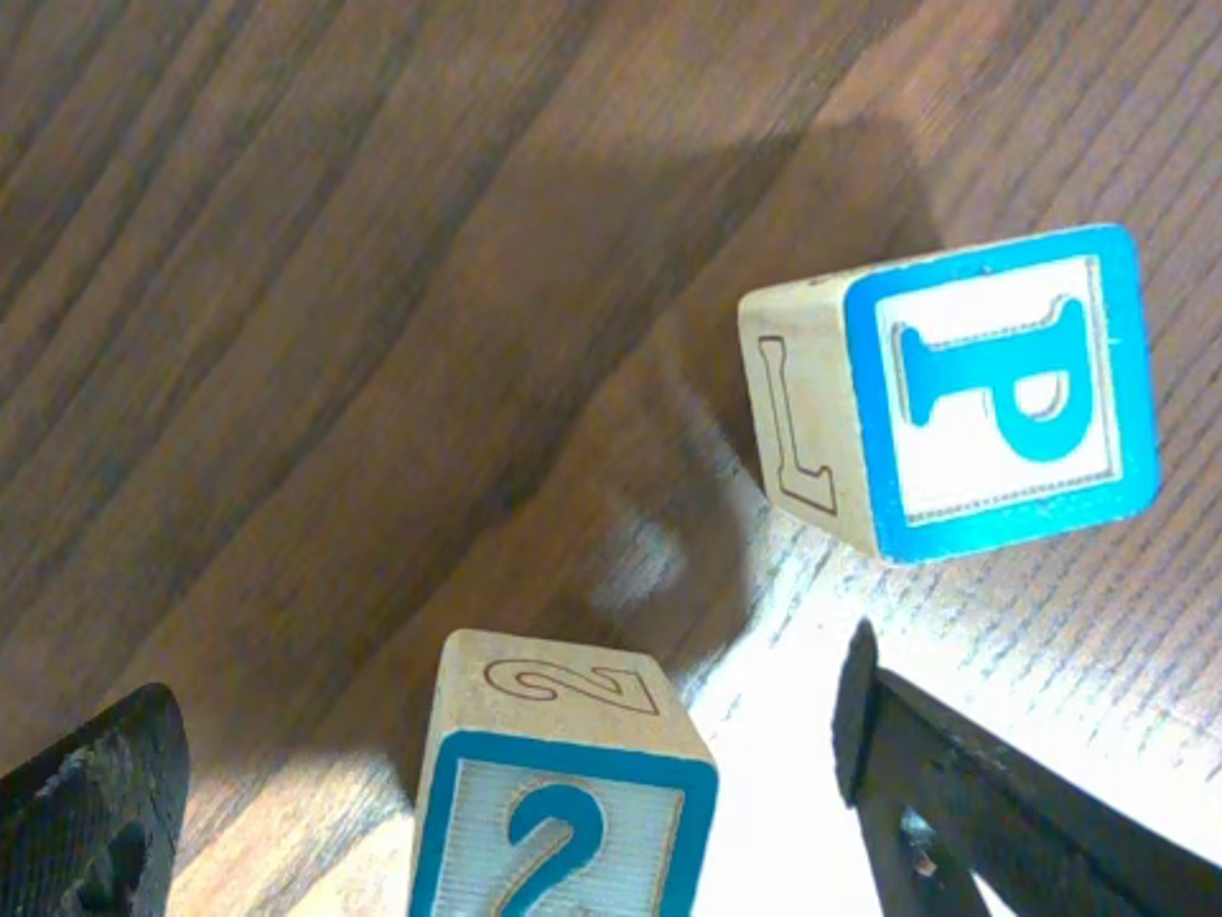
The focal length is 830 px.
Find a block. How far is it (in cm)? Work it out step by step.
Location: (950, 373)
Endpoints: (929, 254), (982, 548)
Size in pixels = sqrt((982 - 929)**2 + (548 - 254)**2) = 299 px
Real size ~ 2.9 cm
Distance from the camera = focal length * real size / size in pixels = 830 * 2.9 / 299 = 8.1 cm
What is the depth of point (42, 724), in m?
0.11
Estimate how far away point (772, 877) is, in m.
0.12
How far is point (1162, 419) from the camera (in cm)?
11.4
